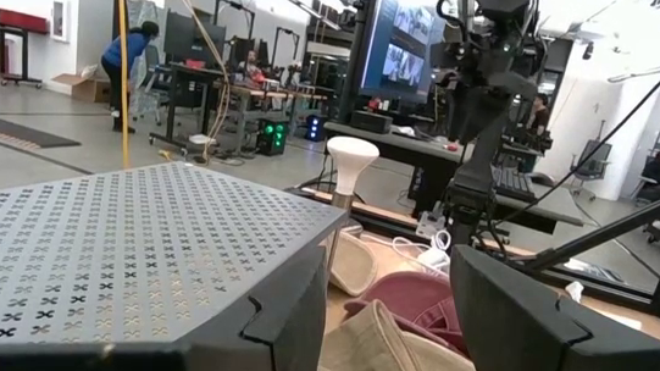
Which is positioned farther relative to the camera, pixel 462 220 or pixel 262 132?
pixel 262 132

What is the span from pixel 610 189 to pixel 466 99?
18.444ft

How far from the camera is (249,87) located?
5.084 metres

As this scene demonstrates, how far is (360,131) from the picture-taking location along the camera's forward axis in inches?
49.67

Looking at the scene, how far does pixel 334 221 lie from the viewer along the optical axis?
0.381 meters

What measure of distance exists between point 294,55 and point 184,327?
579.6 cm

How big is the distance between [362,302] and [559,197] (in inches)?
39.14

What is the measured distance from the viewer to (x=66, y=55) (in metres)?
5.982

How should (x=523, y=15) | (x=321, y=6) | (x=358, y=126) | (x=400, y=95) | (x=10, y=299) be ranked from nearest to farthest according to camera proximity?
(x=10, y=299)
(x=523, y=15)
(x=358, y=126)
(x=400, y=95)
(x=321, y=6)

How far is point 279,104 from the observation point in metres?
5.437

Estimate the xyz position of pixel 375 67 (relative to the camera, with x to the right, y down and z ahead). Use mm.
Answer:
(144, -372, 1248)

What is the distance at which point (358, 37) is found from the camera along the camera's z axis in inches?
46.60

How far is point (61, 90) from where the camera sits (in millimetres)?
6178

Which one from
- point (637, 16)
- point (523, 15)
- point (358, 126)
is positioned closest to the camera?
point (523, 15)

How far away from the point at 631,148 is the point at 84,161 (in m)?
6.235

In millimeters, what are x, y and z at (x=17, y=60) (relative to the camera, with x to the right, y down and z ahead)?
(-4473, -1793, 5883)

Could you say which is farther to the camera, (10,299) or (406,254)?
(406,254)

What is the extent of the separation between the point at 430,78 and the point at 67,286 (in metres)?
1.752

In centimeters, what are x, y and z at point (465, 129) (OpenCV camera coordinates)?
(18.8, -7.7, 53.9)

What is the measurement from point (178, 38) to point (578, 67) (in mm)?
4929

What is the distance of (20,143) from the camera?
381.7 cm

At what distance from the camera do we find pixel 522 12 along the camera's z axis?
458 millimetres

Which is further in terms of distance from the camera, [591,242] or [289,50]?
[289,50]
